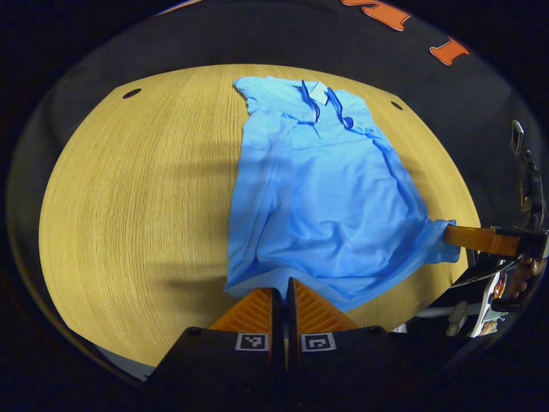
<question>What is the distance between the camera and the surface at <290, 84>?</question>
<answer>354 mm.</answer>
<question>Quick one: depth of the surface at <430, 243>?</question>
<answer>185 mm.</answer>
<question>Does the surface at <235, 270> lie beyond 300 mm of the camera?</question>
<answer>No.</answer>
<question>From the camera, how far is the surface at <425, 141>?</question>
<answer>394 mm.</answer>
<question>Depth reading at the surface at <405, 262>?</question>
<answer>192 mm.</answer>
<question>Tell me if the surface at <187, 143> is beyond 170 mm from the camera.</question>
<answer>Yes.</answer>
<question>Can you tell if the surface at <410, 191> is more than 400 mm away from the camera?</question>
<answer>No.</answer>
